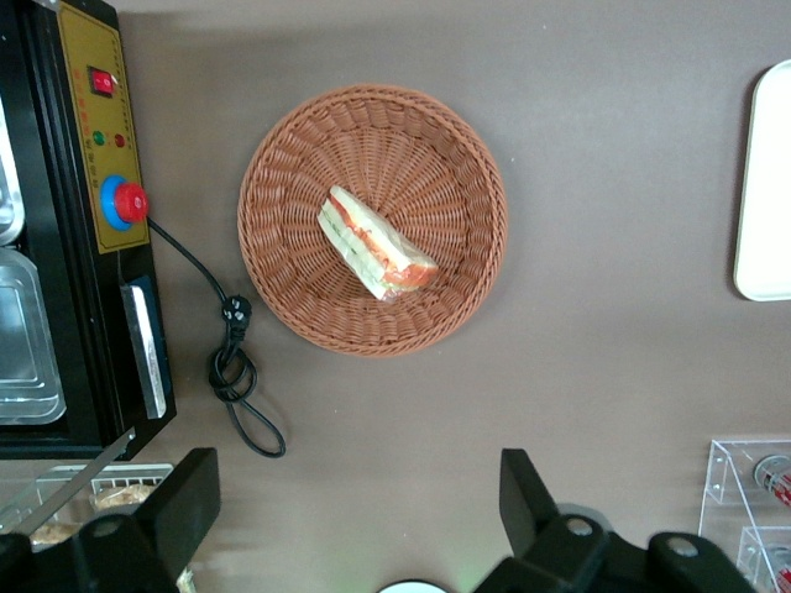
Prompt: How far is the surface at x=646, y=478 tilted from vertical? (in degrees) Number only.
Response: 90

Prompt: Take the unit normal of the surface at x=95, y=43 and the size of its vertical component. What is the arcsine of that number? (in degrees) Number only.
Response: 5

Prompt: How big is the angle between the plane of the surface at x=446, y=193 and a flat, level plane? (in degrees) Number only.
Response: 5

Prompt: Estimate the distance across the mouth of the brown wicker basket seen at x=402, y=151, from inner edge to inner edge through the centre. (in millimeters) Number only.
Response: 272

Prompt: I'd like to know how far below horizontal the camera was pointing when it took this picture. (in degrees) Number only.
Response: 76

